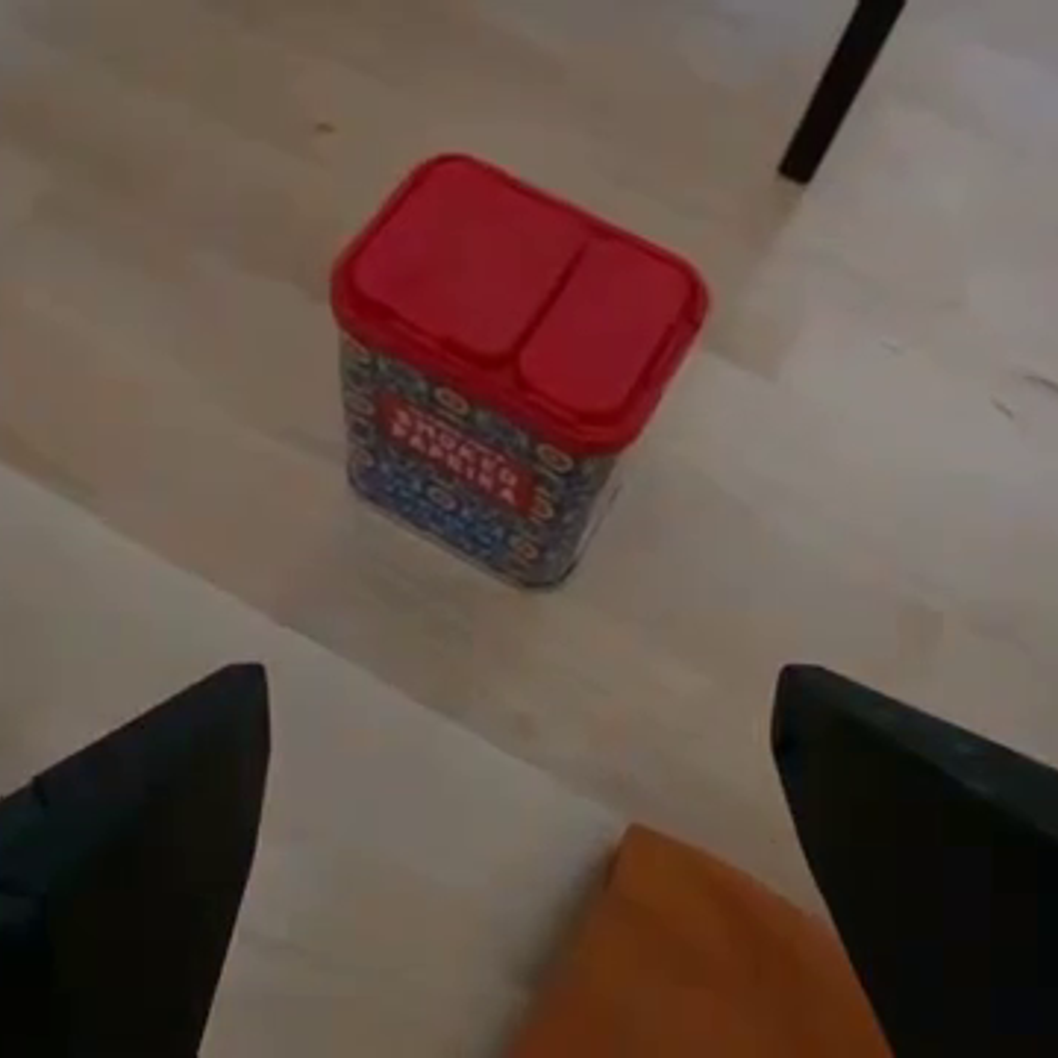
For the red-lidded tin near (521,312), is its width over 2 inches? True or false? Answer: true
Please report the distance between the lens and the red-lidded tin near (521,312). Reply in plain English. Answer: Roughly 7.1 inches.
